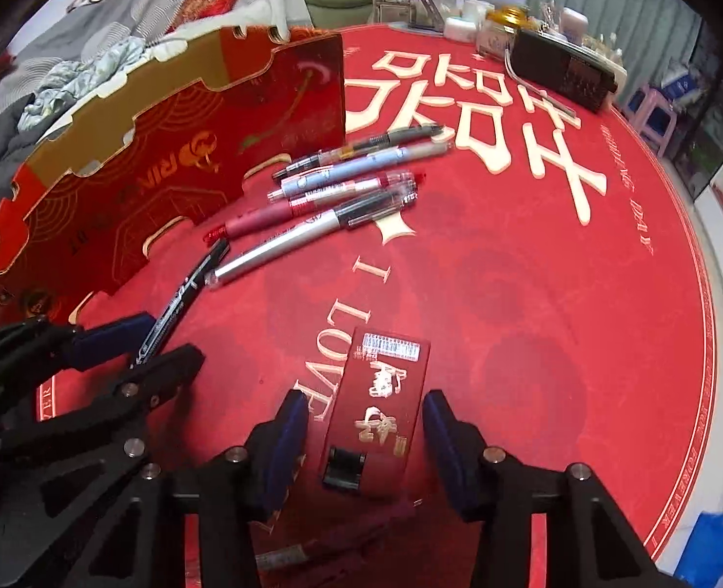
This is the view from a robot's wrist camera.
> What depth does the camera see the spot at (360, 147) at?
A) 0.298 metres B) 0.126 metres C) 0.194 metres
C)
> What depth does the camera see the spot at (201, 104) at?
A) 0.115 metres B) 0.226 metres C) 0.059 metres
A)
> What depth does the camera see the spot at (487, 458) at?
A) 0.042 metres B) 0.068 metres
B)
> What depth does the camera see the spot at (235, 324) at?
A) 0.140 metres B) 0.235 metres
A)
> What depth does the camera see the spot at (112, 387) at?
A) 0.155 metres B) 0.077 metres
B)
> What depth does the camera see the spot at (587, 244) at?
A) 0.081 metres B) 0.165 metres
B)
